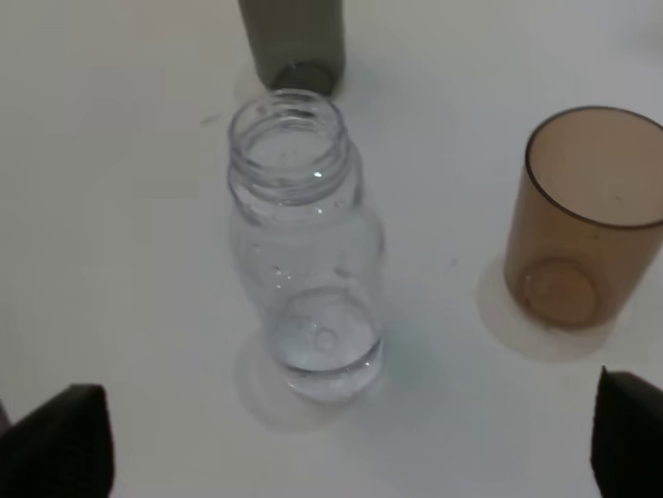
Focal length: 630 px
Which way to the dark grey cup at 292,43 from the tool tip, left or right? left
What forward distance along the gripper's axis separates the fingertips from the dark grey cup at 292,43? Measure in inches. roughly 12.9 inches
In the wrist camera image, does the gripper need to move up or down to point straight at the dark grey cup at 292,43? up
